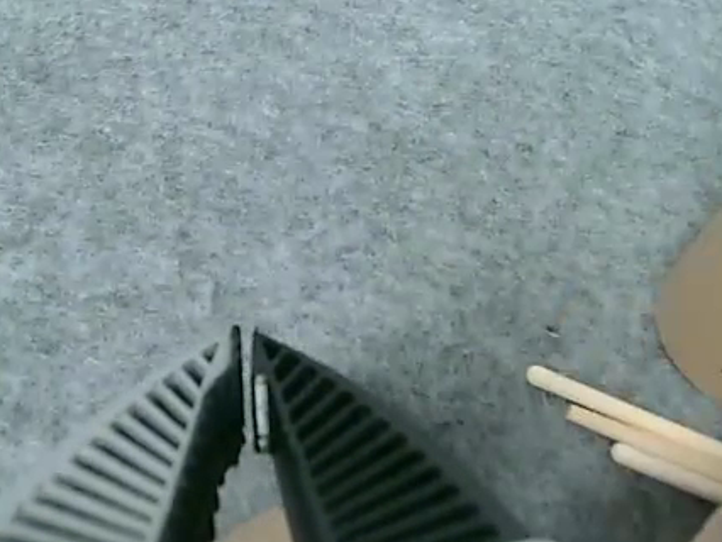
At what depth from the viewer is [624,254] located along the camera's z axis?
251 mm

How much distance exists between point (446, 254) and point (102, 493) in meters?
0.162

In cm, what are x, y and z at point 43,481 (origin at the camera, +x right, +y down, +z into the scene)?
(-3.8, 2.5, 9.1)

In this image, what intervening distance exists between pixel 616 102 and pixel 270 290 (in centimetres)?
15.1

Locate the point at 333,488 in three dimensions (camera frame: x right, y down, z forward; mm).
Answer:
(-3, 26, 95)

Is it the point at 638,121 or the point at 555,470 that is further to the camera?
the point at 638,121

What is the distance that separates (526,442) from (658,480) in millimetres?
37

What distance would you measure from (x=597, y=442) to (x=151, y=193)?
0.480 ft

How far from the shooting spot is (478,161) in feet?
0.850

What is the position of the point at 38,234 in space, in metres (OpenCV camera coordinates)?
(-0.093, -0.010, 0.215)

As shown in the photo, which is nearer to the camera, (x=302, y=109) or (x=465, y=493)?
(x=465, y=493)

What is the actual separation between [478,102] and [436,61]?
2.3 cm

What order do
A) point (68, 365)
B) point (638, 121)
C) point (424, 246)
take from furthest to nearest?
point (638, 121) > point (424, 246) > point (68, 365)

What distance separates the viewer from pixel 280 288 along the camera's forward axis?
0.222 meters

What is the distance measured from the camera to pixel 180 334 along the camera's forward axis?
0.209m

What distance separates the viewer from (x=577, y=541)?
8.02 inches

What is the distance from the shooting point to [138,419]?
0.102 meters

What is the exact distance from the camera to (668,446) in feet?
0.721

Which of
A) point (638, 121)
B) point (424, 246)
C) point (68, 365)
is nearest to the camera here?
point (68, 365)

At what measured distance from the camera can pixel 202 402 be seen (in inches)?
4.22

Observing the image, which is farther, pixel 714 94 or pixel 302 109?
pixel 714 94

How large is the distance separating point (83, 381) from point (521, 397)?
0.119m

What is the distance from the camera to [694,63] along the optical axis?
304 mm
